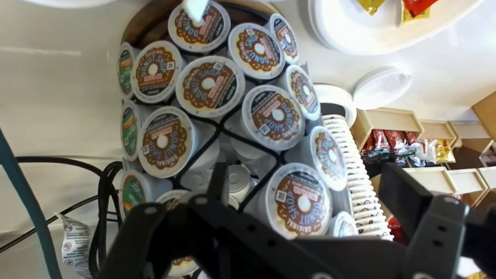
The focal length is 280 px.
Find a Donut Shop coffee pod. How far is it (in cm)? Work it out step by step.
Location: (210, 80)
Edge pixels: (176, 86), (244, 86)
Span in pixels = 244 - 176 = 68 px
True span ≈ 4.7 cm
Depth = focal length * true span / span in pixels = 280 * 4.7 / 68 = 19.4 cm
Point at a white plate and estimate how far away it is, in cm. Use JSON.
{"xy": [362, 34], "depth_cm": 34.1}
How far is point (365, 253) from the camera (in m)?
0.09
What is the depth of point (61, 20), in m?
0.25
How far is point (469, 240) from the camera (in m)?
0.11
